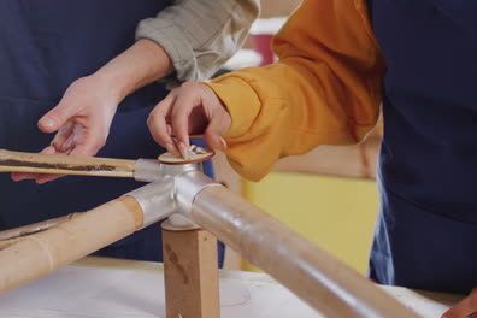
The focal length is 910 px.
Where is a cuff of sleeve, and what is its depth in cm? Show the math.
Position in the image: (171, 47)
Edges: (149, 19), (195, 80)
Apparent size = √((195 − 149)² + (80 − 19)²) = 76 px
True size ≈ 10.7 cm
Distance from the camera = focal length × true size / apparent size = 910 × 10.7 / 76 = 128.1 cm
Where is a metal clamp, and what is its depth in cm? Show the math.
Position in the image: (169, 190)
Edges: (127, 194), (217, 184)
Apparent size = √((217 − 127)² + (194 − 184)²) = 91 px
True size ≈ 10.1 cm
Distance from the camera = focal length × true size / apparent size = 910 × 10.1 / 91 = 101.0 cm
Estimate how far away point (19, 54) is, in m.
1.335
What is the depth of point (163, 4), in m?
1.344
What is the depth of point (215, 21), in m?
1.325
